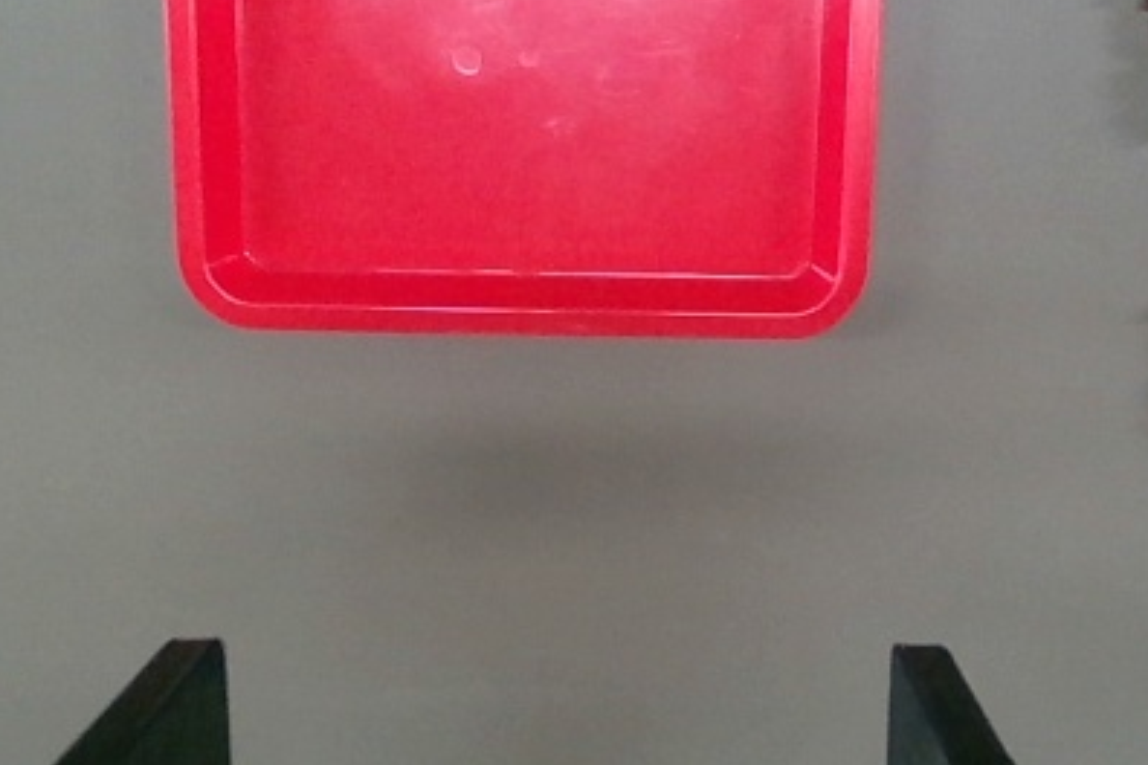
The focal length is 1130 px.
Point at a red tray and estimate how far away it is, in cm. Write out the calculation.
Position in the image: (523, 30)
Opposite edges: (171, 42), (875, 54)
Size in pixels = sqrt((875 - 171)**2 + (54 - 42)**2) = 704 px
Actual size ~ 32.7 cm
Depth = focal length * actual size / size in pixels = 1130 * 32.7 / 704 = 52.5 cm
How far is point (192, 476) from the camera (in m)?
0.582
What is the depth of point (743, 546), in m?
0.591
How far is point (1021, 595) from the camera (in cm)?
59.8
